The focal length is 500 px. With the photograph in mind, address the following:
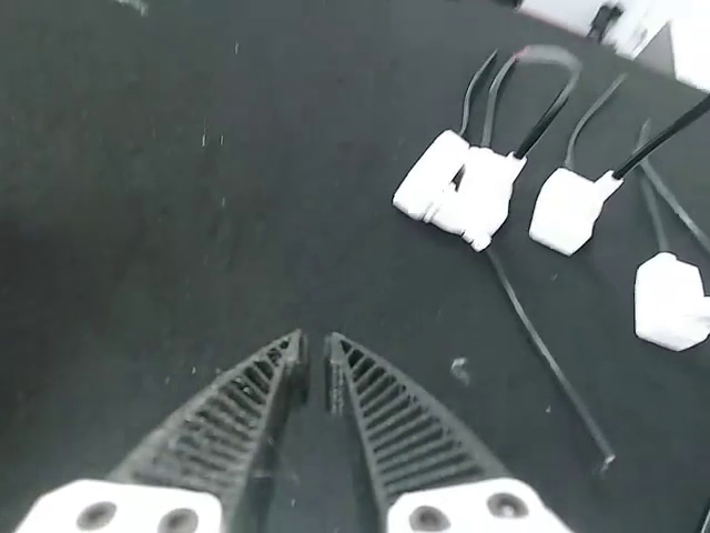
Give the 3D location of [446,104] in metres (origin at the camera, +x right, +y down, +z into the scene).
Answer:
(0.067, -0.106, 0.348)

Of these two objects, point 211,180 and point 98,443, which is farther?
point 211,180

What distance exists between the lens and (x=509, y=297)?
0.291 meters

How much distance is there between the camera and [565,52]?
0.393m

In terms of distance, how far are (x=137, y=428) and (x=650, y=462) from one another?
256 mm

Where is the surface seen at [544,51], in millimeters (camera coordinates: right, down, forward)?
(151, -160, 390)

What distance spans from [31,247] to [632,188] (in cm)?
36.5

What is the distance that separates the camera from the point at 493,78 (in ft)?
1.213

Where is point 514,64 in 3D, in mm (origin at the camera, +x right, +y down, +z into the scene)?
(124, -145, 379)

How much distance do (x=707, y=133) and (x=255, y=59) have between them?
1.104 ft

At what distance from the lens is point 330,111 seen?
1.067 ft

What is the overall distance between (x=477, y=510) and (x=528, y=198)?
28.1 centimetres

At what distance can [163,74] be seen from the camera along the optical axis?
318 mm

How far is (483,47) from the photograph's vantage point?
14.99 inches

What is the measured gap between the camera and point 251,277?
0.874 feet

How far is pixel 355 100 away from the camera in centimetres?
33.3

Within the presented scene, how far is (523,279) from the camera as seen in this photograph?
299mm

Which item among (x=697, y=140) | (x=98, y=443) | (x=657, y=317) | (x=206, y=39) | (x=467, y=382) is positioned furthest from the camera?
(x=697, y=140)

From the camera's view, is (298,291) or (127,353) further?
(298,291)

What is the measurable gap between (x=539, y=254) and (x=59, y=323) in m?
0.266

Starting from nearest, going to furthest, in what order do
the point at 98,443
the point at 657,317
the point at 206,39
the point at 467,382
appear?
the point at 98,443, the point at 467,382, the point at 657,317, the point at 206,39

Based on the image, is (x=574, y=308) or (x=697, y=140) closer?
(x=574, y=308)

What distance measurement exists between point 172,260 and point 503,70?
0.272m
